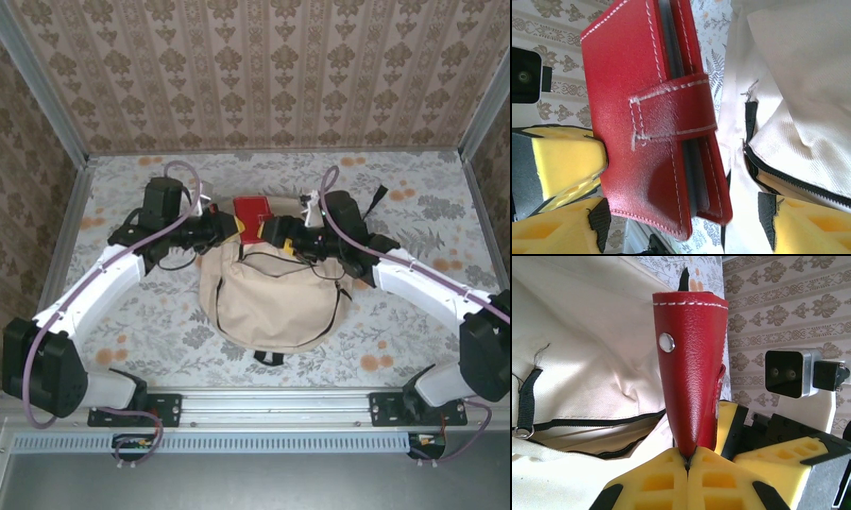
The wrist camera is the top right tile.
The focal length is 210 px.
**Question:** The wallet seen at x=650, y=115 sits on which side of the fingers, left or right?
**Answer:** In the photo, the wallet seen at x=650, y=115 is found to the left of the gripper.

